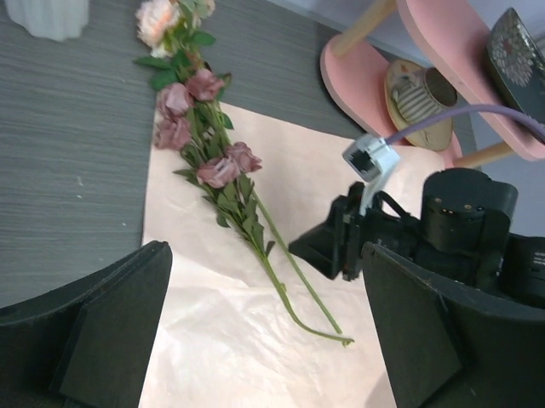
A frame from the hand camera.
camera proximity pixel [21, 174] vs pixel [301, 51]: pixel [21, 174]
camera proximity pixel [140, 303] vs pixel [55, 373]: pixel [55, 373]
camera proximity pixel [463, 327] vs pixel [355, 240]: pixel [463, 327]
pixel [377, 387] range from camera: 50.1cm
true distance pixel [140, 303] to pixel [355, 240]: 26.6cm
